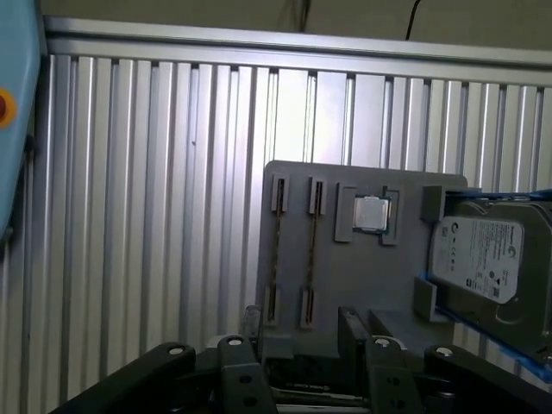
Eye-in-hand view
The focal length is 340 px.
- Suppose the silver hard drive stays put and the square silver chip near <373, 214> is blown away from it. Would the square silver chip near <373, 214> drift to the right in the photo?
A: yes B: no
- B
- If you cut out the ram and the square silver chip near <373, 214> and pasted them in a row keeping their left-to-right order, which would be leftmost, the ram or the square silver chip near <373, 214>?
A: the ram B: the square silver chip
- A
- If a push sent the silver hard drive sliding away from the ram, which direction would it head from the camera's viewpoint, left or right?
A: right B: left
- A
